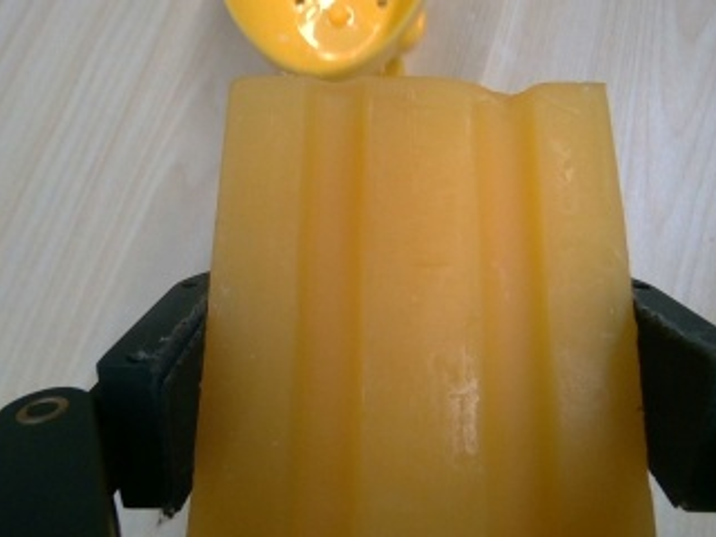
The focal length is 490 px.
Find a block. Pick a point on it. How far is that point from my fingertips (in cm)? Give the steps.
Where the fingertips would meet: at (406, 301), depth ≈ 11.4 cm
Block: at (417, 303), depth ≈ 7.6 cm
Forward = object depth - fingertip depth = 7.6 - 11.4 = -3.8 cm
Right of the fingertips ≈ -0.1 cm
Down from the fingertips ≈ -0.2 cm
Straight-line distance = √(forward² + right² + down²) = √((-3.8)² + (-0.1)² + (-0.2)²) = 3.8 cm
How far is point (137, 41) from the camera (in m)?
0.215
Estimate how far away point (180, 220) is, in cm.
19.5
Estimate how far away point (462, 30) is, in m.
0.207
